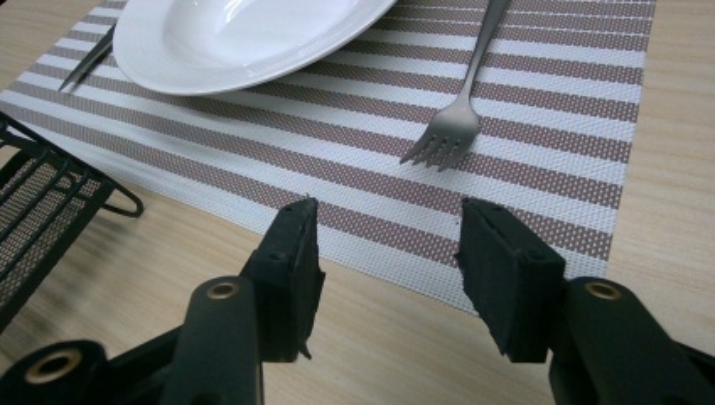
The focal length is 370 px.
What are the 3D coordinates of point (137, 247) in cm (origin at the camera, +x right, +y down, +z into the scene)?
(-11.6, 2.4, 19.2)

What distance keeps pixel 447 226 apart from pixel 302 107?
0.112 m

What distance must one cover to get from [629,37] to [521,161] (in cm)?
9.2

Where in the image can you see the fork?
[464,102]

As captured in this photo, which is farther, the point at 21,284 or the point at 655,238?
the point at 21,284

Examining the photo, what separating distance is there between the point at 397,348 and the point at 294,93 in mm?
156

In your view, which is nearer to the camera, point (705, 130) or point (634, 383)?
point (634, 383)

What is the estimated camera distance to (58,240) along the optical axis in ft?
0.538

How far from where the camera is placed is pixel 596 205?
14.5cm

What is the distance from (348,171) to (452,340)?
91 mm

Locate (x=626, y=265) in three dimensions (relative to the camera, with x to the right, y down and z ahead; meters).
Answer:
(0.098, 0.023, 0.132)

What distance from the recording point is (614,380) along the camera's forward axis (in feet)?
0.158

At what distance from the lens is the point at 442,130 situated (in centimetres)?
17.8

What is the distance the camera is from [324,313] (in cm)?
15.1

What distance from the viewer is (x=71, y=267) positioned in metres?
0.196

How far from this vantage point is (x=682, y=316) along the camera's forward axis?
121 mm

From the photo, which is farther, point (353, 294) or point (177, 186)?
point (177, 186)

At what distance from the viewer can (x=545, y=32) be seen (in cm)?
19.8
